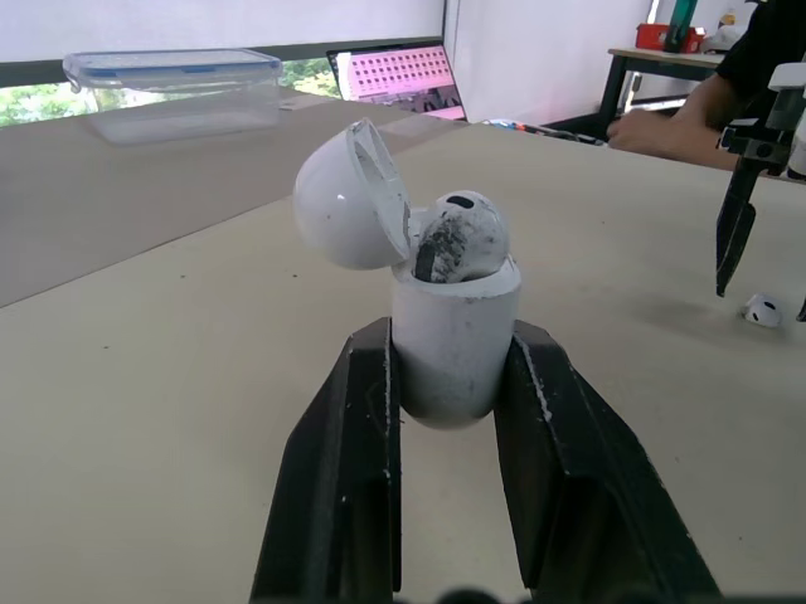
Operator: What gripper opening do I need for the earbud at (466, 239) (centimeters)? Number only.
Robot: 1.3
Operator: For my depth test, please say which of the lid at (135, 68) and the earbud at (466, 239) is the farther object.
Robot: lid
